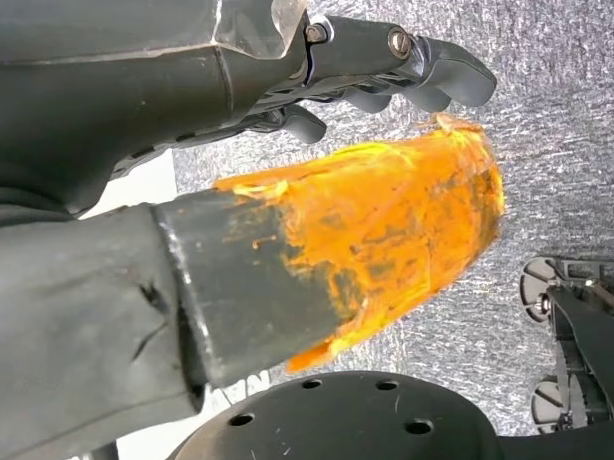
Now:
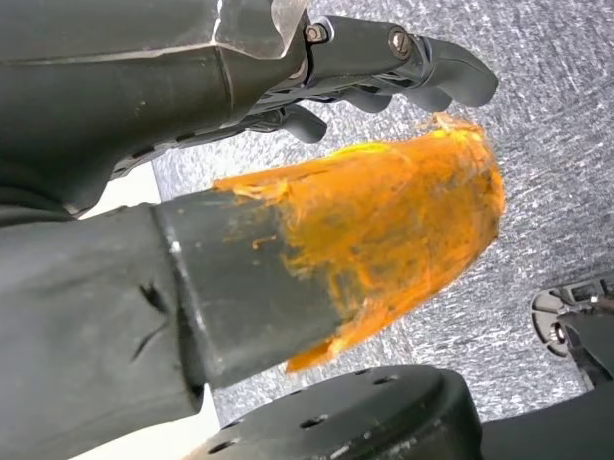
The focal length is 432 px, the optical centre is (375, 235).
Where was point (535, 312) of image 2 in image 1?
[525, 275]
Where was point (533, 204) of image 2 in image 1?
[558, 168]
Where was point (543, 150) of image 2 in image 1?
[588, 115]
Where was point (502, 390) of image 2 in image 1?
[470, 333]
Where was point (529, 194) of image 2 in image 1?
[557, 157]
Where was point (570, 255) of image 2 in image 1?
[577, 230]
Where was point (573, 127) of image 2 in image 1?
out of view
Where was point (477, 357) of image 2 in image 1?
[455, 298]
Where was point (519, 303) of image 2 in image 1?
[511, 261]
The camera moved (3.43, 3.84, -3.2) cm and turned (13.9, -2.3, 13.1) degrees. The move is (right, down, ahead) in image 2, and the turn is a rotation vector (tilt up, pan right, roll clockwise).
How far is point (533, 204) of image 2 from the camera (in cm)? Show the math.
In image 1: (558, 168)
Lens distortion: small
Without the rotation = (558, 168) rotated by (-13.9, 2.3, -13.1) degrees = (567, 231)
Disparity in x = 567 - 533 = 34 px
Pixels from centre = 567 - 375 = 192 px
Depth = (focal length * move right - pixels from centre * move ahead) / disparity = (432 * 3.43 - 192 * (-3.2)) / 34 = (1481.76 - (-614.4)) / 34 = 2096.16 / 34 = 61.7 cm
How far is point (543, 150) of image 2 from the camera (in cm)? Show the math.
In image 1: (588, 115)
Lens distortion: small
Without the rotation = (588, 115) rotated by (-13.9, 2.3, -13.1) degrees = (578, 176)
Disparity in x = 578 - 543 = 35 px
Pixels from centre = 578 - 375 = 203 px
Depth = (focal length * move right - pixels from centre * move ahead) / disparity = (432 * 3.43 - 203 * (-3.2)) / 35 = (1481.76 - (-649.6)) / 35 = 2131.36 / 35 = 60.9 cm
